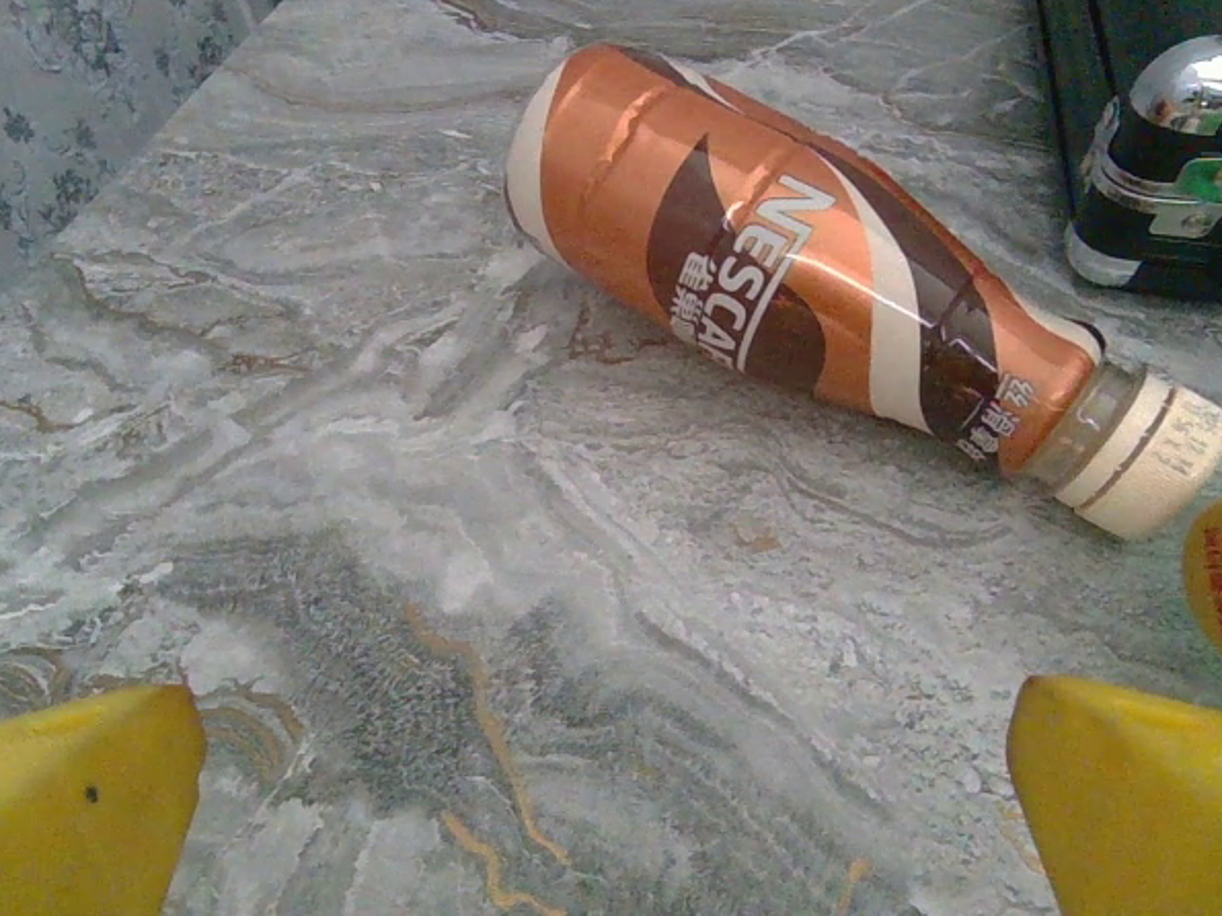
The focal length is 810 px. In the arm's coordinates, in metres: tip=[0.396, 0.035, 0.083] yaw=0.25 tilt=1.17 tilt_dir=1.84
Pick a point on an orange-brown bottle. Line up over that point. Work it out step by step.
Orange-brown bottle: pixel (785, 280)
Going straight down, the gripper lands at: (619, 865)
Error right in the image ≈ 0.038 m
Error up in the image ≈ 0.100 m
Image right, in the arm's axes = (cos(yaw), sin(yaw)) = (cos(0.25), sin(0.25)) = (0.969, 0.247)
Image up, in the arm's axes = (-sin(yaw), cos(yaw)) = (-0.247, 0.969)
Move = error right × image right + error up × image up = 0.038 × (0.969, 0.247) + 0.100 × (-0.247, 0.969) = (0.012, 0.106) m
Target = tip + move = (0.396, 0.035) + (0.012, 0.106) = (0.408, 0.141) m
Length of the move = √(0.012² + 0.106²) = 0.107 m
Already lined up (within 0.02 m)? 0.107 ≥ 0.02, so no
